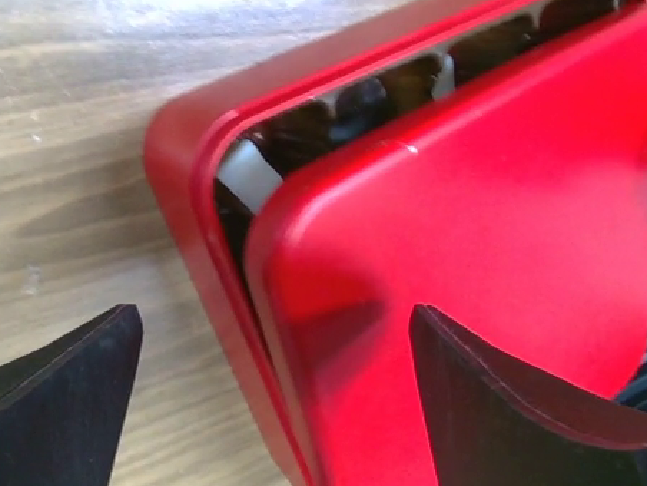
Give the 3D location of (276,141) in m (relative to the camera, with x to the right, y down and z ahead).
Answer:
(-0.014, -0.031, 0.171)

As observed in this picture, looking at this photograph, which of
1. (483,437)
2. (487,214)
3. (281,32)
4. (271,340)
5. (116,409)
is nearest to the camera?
(483,437)

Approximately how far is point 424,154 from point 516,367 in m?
0.068

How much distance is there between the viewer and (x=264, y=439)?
0.806 ft

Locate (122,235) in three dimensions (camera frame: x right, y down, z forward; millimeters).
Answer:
(-70, -2, 192)

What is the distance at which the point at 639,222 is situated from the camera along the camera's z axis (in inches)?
9.11

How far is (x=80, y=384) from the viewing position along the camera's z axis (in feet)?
0.355

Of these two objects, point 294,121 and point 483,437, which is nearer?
point 483,437

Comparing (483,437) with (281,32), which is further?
(281,32)

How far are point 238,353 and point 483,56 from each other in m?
0.130

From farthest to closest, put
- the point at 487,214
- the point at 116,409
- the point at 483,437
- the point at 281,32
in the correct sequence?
the point at 281,32 > the point at 487,214 > the point at 116,409 > the point at 483,437

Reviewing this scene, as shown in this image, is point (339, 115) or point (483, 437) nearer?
point (483, 437)

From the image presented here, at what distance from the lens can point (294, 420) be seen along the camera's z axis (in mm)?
168

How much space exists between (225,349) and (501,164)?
0.404 ft

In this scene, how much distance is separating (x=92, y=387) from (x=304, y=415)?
0.213 ft

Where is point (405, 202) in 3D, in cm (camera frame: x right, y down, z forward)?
(2.2, -1.1, 15.2)

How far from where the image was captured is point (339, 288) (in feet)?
0.484

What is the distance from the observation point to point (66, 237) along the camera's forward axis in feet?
0.598

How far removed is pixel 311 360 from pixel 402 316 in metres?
0.032

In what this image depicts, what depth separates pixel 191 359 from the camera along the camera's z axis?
0.219 meters

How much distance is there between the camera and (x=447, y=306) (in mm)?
176

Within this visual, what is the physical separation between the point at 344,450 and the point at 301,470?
0.087ft

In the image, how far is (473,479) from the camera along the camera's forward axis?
0.102 m
